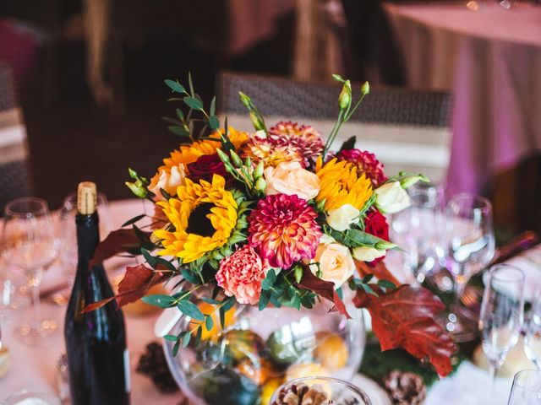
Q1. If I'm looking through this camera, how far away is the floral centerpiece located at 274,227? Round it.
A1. Approximately 116 centimetres.

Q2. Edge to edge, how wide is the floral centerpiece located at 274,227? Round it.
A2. Best guess: 38 centimetres.

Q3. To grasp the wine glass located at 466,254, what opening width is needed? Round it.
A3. Probably around 8 centimetres.

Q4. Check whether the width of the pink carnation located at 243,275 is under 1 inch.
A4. no

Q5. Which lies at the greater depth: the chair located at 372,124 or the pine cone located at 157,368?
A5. It's the chair.

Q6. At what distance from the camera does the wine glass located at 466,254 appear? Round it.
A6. Approximately 159 centimetres.

